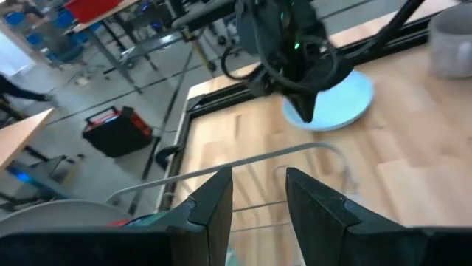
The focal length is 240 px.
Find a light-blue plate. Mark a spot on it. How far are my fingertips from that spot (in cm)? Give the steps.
Where the fingertips would meet: pixel (260, 177), depth: about 11.0 cm
Light-blue plate: pixel (343, 103), depth: about 49.1 cm
Forward = object depth - fingertip depth = 49.1 - 11.0 = 38.1 cm
Right of the fingertips: about 20.7 cm
Down from the fingertips: about -8.5 cm
Straight-line distance = sqrt(forward^2 + right^2 + down^2) = sqrt(38.1^2 + 20.7^2 + (-8.5)^2) = 44.2 cm
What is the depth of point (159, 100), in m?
2.80
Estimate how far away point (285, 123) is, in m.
0.53
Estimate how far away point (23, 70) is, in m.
4.10
